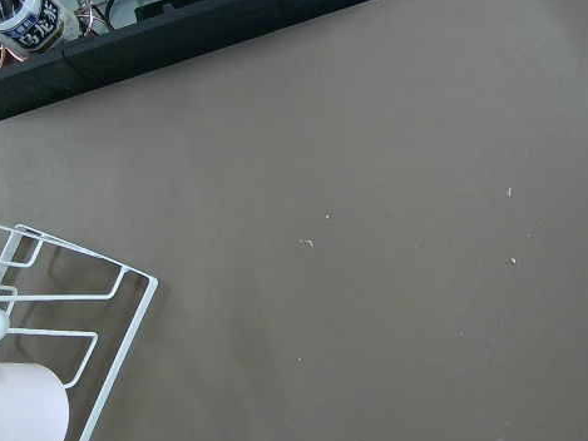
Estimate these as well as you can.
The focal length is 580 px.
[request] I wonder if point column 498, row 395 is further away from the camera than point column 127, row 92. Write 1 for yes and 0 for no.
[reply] 0
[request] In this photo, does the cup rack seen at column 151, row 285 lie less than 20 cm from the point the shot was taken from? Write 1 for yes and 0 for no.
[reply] 0
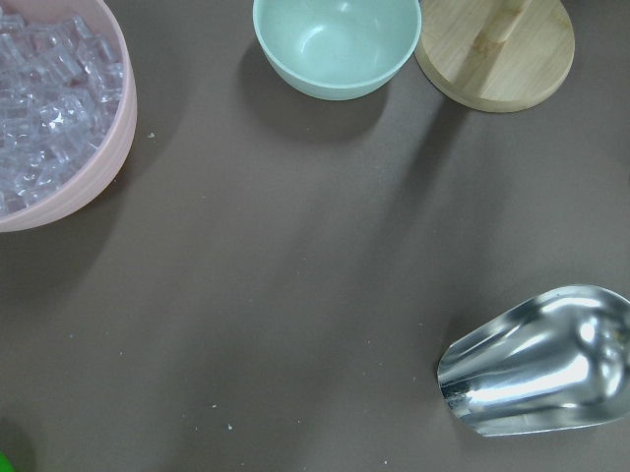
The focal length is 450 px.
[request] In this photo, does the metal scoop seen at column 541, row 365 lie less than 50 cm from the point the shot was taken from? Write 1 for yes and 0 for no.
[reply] 1
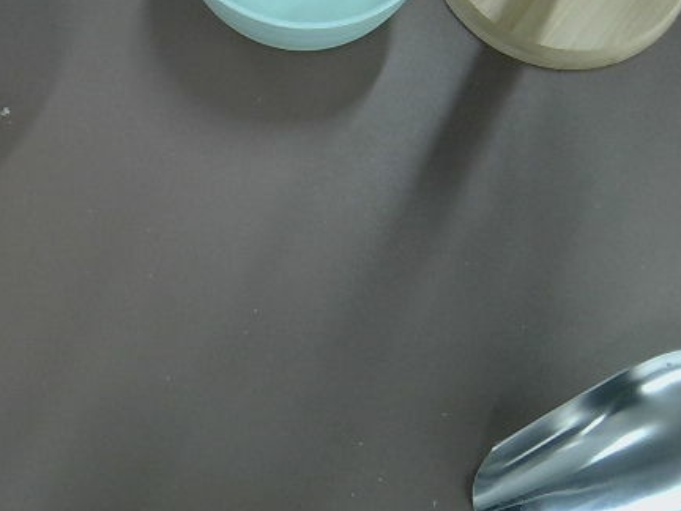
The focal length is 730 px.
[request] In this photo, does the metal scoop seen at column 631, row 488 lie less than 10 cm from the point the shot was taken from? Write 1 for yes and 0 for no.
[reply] 0
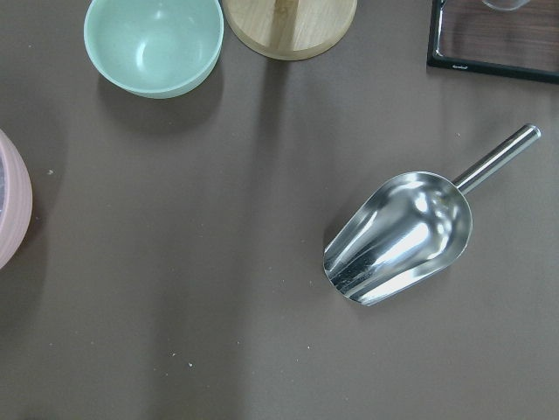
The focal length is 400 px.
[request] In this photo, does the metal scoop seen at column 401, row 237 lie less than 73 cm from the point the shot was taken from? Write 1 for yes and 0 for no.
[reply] 1
